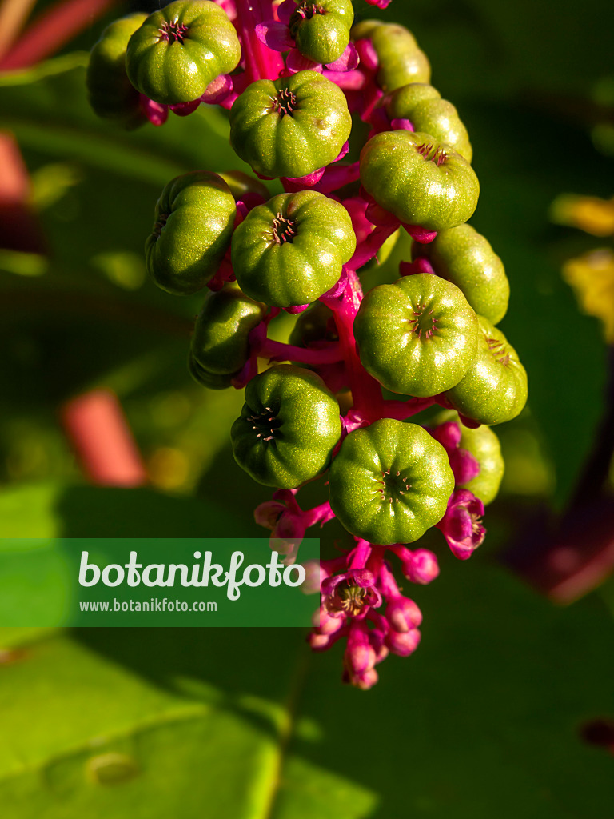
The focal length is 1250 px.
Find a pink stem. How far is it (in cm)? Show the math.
Location: (349, 351)
Edges: (346, 268), (369, 417)
Span in the image = sqrt((369 - 346)^2 + (417 - 268)^2) = 151 px
Physical span: about 1.0 cm
Distance from the camera = focal length * physical span / span in the image = 1250 * 1.0 / 151 = 8.3 cm
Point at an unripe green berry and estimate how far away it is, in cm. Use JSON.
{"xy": [416, 334], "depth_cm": 7.8}
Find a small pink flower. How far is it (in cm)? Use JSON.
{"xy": [464, 523], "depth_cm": 8.5}
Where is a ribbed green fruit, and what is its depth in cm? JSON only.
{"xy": [389, 482], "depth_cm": 7.9}
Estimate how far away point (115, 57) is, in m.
0.09
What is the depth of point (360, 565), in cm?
8.6
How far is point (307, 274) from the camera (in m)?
0.08
